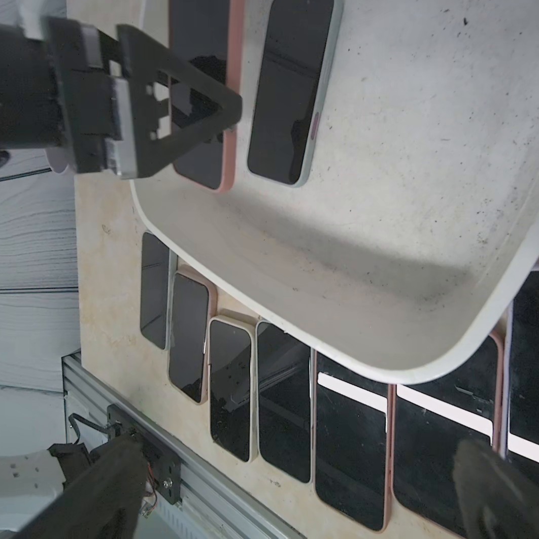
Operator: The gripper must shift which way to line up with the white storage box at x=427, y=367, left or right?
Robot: Measured against the claw, the white storage box at x=427, y=367 lies right.
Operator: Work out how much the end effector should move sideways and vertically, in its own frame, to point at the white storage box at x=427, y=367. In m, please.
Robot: In the end effector's frame, pointing the fingers straight at the white storage box at x=427, y=367 calls for a shift of 0.067 m right and 0.048 m down.
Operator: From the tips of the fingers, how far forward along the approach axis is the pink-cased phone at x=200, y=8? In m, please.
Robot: The approach depth from the fingertips to the pink-cased phone at x=200, y=8 is about 0.196 m.
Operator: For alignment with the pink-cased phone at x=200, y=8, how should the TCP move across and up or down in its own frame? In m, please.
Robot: The in-plane displacement from the gripper axis to the pink-cased phone at x=200, y=8 amounts to 0.067 m left and 0.118 m up.
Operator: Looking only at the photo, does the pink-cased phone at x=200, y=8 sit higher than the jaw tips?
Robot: Yes.
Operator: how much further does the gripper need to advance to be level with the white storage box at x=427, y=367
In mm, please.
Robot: Along the gripper's pointing direction, the white storage box at x=427, y=367 lies ahead of the fingertips by 77 mm.
